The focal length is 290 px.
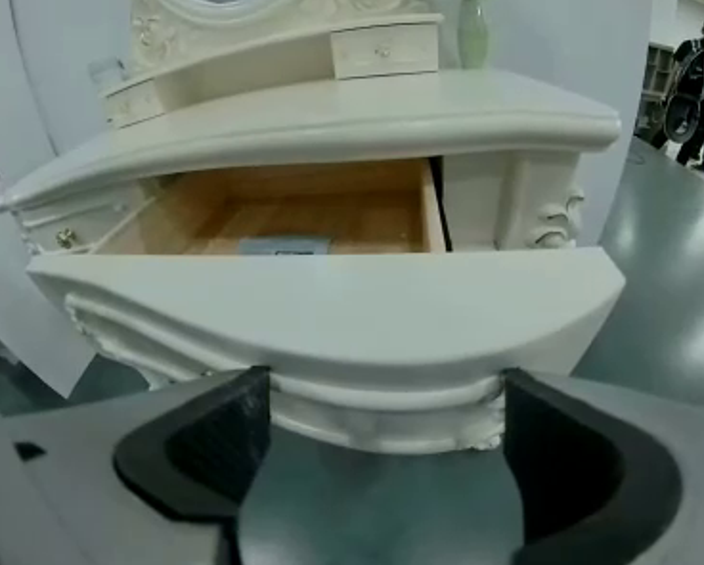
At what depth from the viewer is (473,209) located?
26.7cm

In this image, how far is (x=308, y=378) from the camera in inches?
3.90

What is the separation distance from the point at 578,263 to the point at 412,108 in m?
0.16

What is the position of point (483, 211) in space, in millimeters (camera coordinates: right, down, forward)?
(133, -69, 266)

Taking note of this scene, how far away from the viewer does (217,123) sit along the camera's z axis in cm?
25.7

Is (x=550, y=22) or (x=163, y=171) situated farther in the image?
(x=550, y=22)

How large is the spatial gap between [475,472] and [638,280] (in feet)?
3.33

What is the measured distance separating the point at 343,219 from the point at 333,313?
0.26 metres

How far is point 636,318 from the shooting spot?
0.77 metres

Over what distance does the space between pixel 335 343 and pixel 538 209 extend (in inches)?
9.42

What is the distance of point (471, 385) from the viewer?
9.2 cm

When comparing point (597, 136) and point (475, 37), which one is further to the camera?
point (475, 37)

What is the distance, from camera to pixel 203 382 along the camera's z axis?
0.08 metres

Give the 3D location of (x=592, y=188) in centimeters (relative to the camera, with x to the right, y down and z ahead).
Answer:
(63.6, -22.7, 58.2)

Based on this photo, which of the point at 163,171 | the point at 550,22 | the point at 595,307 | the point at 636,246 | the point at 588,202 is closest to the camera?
the point at 595,307

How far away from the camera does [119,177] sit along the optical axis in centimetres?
26.8

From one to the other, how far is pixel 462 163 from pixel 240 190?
318mm

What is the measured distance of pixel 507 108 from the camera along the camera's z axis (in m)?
0.17

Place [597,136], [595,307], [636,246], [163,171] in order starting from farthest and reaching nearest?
1. [636,246]
2. [163,171]
3. [597,136]
4. [595,307]

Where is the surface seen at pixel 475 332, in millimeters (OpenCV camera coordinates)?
(40, 17, 89)

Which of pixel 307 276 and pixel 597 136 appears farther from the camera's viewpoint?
pixel 597 136

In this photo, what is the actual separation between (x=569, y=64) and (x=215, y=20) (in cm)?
76.4

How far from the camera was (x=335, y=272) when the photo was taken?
4.32 inches
